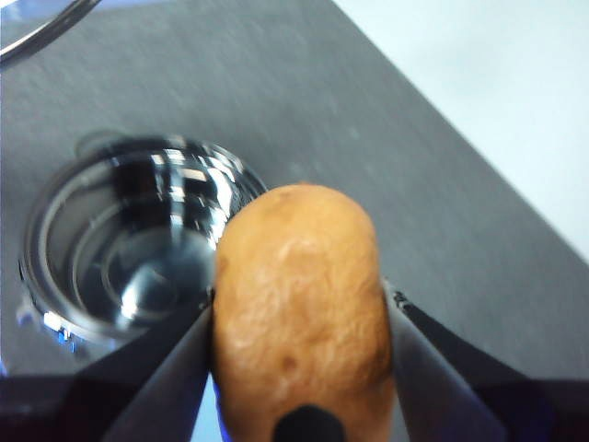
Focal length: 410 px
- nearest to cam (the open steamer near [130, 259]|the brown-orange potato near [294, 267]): brown-orange potato
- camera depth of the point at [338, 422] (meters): 0.08
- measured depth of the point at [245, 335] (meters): 0.10
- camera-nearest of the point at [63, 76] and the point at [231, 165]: point at [231, 165]
